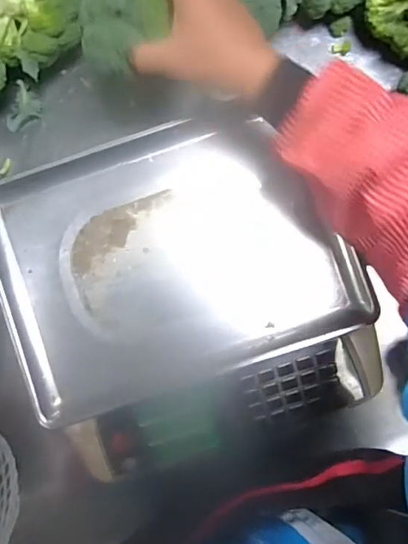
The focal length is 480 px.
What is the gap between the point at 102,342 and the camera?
0.467m

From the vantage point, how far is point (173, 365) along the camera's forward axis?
47.7cm

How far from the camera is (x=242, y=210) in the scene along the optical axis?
18.01 inches

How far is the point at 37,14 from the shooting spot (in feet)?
1.628

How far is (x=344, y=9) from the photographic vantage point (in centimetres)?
54.3

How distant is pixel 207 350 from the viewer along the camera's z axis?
47.6cm

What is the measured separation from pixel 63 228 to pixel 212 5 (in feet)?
0.789

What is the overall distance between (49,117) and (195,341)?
33.4 centimetres

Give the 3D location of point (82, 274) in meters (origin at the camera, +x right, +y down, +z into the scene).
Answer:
(-0.120, 0.003, 0.467)

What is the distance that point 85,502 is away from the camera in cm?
60.1

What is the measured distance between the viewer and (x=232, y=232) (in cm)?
46.3

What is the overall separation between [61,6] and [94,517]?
59.1 cm

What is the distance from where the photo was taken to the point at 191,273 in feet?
1.546

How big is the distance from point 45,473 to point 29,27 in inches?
20.97

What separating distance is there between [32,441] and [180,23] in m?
0.536

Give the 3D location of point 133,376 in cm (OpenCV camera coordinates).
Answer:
(-7.1, 10.3, 47.3)

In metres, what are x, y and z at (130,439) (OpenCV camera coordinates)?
(-0.079, 0.177, 0.508)

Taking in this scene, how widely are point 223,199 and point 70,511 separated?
430 millimetres
